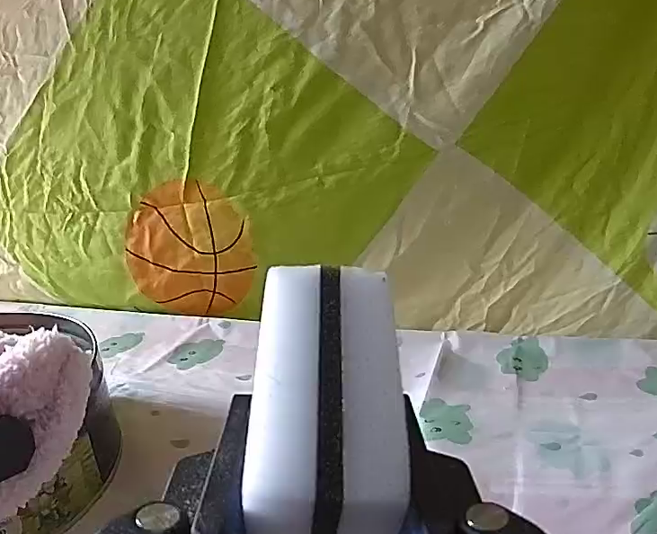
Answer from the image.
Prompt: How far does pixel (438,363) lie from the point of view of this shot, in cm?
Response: 43 cm

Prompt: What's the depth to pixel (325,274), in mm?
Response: 118 mm

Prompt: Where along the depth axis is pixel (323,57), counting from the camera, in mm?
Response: 440 mm

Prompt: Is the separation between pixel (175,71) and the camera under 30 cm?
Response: no

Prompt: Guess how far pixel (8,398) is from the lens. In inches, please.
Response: 6 in

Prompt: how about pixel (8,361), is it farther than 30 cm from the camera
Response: no

